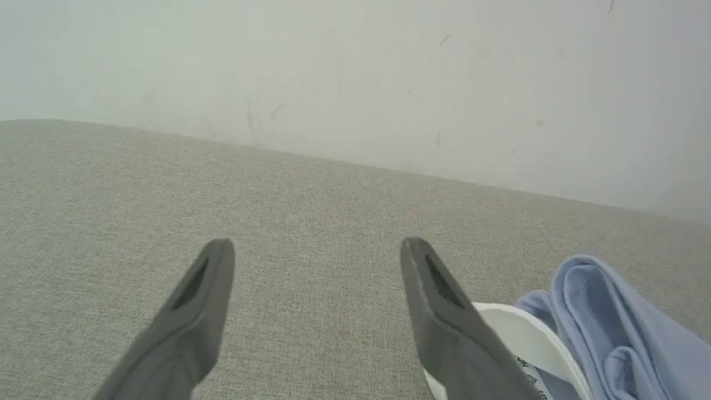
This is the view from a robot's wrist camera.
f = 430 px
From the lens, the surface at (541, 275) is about 32.4 cm away.
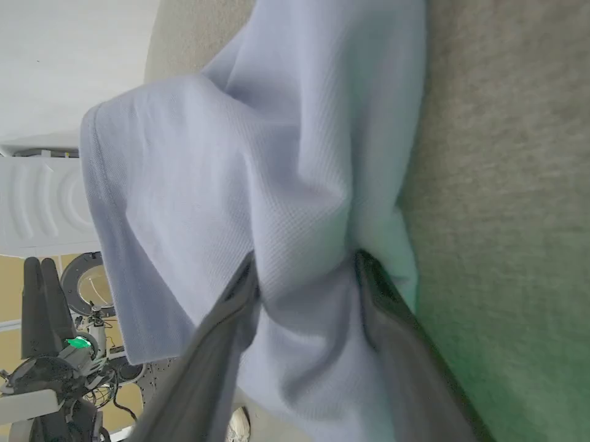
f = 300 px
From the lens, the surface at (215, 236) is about 14.0 cm away.
